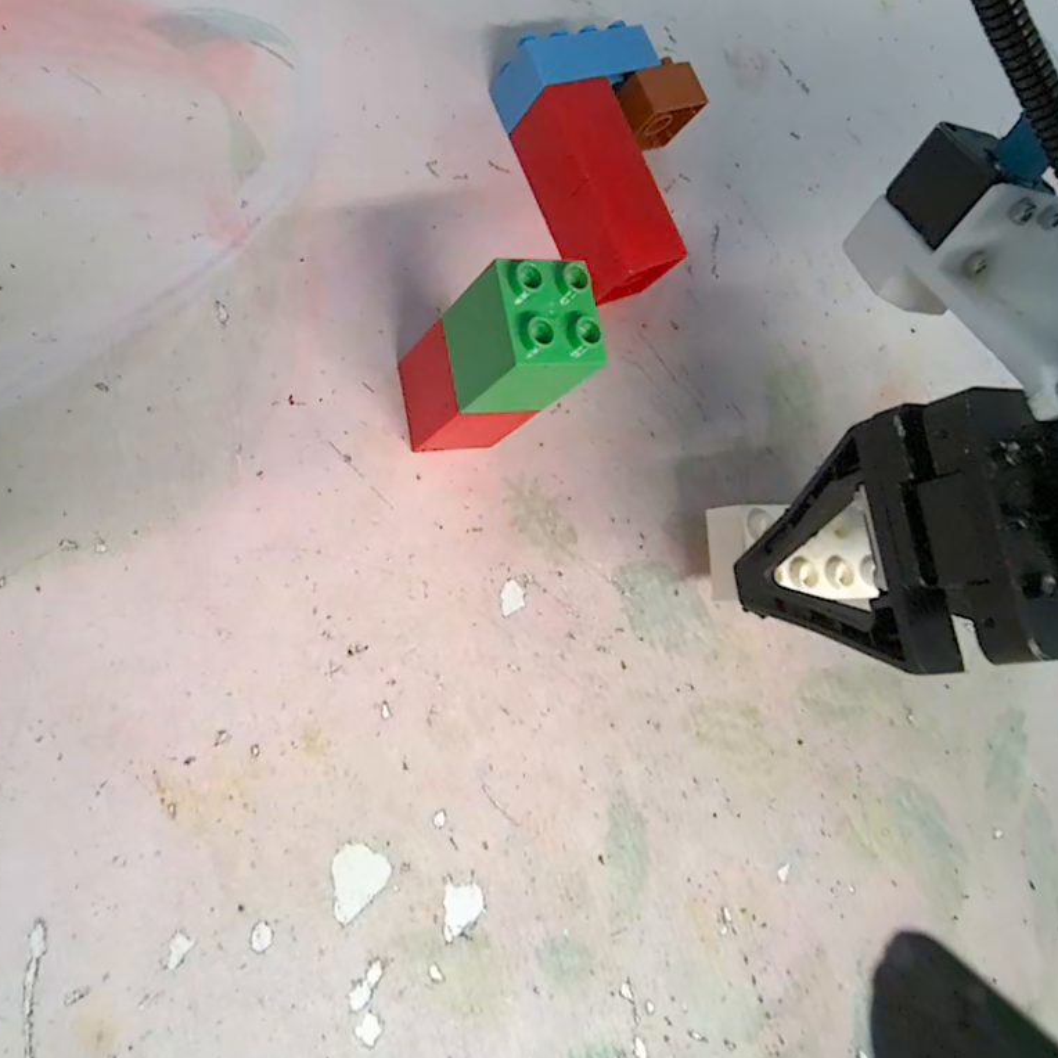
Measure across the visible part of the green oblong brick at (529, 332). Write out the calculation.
Real size ≈ 4.8 cm
Opposite edges: (448, 345), (601, 322)
Size in pixels = √((601 − 448)² + (345 − 322)²) = 155 px
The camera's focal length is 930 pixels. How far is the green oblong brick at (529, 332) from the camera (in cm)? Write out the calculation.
Depth = focal length × real size ÷ size in pixels = 930 × 4.8 ÷ 155 = 28.8 cm
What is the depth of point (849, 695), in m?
0.37
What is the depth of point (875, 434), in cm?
24.5
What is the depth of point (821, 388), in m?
0.41
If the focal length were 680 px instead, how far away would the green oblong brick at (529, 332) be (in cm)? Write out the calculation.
Depth = focal length × real size ÷ size in pixels = 680 × 4.8 ÷ 155 = 21.1 cm
